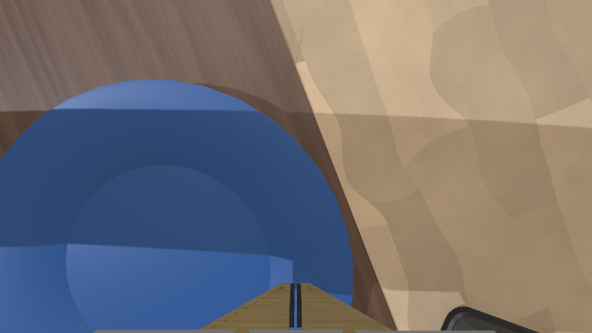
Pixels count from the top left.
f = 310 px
**Question:** Sideways distance, fingertips to the plate at (x=159, y=213)?
**Answer:** Left by 0.077 m

**Question:** In the image from the wrist camera, what shift lines the gripper up on the surface at (x=219, y=129)?
**Answer:** Left by 0.040 m, then up by 0.077 m

**Question:** Tell me the along-axis distance from the gripper's tips to the plate at (x=159, y=213).
**Answer:** 0.027 m

**Question:** So is the surface at (x=31, y=214) left of the fingers, or right of them?
**Answer:** Left

**Question:** How far are the fingers' ends from the surface at (x=335, y=78)?
**Answer:** 0.112 m

